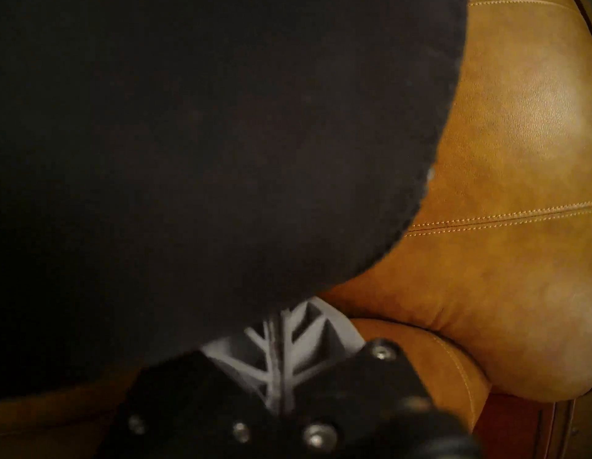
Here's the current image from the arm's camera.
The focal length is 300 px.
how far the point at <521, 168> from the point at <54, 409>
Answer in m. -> About 0.498 m
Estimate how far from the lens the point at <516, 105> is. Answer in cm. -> About 31.9 cm
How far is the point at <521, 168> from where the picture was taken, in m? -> About 0.318 m
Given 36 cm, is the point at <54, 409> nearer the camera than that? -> Yes
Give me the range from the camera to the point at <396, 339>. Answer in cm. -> About 36.3 cm
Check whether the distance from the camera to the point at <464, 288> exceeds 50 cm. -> No
